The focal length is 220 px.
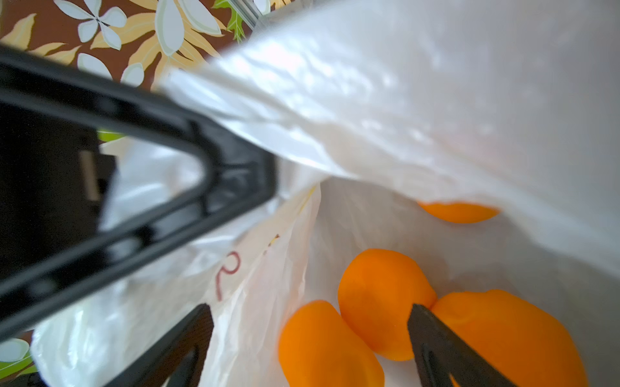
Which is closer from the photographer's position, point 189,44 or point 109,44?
point 109,44

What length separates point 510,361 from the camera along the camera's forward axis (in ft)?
0.362

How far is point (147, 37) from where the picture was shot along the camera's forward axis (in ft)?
1.608

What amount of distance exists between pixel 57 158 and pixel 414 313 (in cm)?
12.8

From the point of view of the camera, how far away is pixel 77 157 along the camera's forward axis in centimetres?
6.2

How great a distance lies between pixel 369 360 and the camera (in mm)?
154

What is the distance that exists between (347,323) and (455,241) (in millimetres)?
112

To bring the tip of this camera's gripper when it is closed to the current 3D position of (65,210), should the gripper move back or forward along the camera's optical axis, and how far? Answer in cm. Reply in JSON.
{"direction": "back", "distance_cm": 3.8}

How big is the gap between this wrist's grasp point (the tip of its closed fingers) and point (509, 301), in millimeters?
121

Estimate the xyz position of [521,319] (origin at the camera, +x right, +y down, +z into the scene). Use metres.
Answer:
(0.116, 0.064, 0.118)

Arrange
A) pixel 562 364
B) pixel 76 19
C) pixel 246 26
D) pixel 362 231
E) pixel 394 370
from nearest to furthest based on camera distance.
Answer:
1. pixel 562 364
2. pixel 394 370
3. pixel 362 231
4. pixel 76 19
5. pixel 246 26

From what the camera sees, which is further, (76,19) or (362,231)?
(76,19)

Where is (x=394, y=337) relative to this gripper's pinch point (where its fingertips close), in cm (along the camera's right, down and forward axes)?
(5.8, 4.2, 5.3)

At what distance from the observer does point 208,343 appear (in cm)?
9.3

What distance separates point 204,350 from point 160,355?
0.029 metres

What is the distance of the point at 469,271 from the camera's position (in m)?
0.174

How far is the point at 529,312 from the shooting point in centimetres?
11.9

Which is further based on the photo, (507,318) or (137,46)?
(137,46)

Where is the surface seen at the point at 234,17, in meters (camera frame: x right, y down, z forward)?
(-0.210, -0.464, 0.613)

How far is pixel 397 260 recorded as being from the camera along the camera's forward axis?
165 mm

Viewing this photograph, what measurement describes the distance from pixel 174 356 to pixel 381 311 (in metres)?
0.131

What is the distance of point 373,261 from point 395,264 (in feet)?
0.053

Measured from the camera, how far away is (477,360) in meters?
0.064

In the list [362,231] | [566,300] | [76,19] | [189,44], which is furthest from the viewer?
[189,44]

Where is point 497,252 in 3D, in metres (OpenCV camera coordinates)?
(0.146, 0.043, 0.168)

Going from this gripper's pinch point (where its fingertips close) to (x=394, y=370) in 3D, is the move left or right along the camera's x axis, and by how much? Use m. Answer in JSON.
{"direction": "right", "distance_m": 0.070}

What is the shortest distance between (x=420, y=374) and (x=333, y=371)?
80 millimetres
